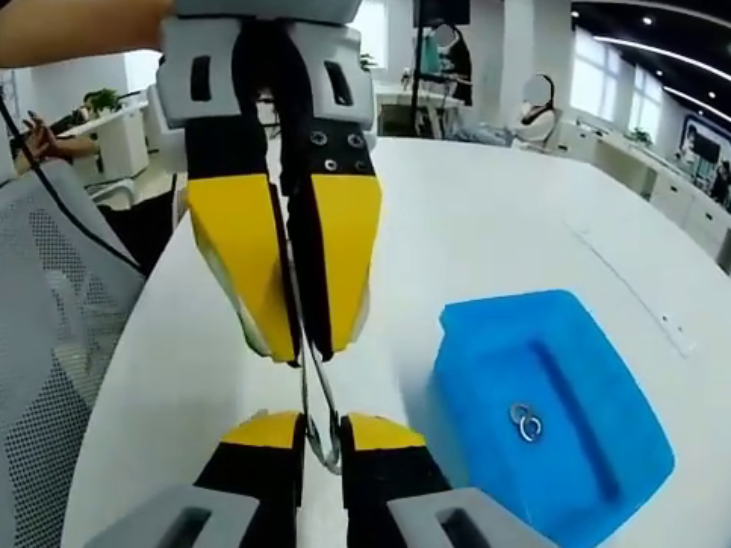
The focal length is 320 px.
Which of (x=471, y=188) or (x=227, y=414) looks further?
(x=471, y=188)

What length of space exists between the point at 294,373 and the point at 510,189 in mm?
506

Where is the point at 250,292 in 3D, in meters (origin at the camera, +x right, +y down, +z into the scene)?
(-0.025, 0.004, 0.067)

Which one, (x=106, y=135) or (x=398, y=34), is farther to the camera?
(x=398, y=34)

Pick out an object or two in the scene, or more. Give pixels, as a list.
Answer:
- thin metal tweezers (317, 388)

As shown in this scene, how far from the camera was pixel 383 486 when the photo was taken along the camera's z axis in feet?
0.21

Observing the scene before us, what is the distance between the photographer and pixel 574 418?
0.18 m

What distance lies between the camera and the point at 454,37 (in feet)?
5.60

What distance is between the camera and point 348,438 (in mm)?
88

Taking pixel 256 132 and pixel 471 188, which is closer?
pixel 256 132

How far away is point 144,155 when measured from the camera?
2.71 m

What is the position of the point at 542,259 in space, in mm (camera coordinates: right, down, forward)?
(218, -17, 351)

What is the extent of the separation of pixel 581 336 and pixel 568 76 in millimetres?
4743

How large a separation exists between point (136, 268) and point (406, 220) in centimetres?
31.4

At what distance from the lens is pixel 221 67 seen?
8.0 centimetres

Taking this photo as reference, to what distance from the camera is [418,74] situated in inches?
63.83

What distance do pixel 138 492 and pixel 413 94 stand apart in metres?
2.06

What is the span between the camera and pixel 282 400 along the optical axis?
18.7 centimetres
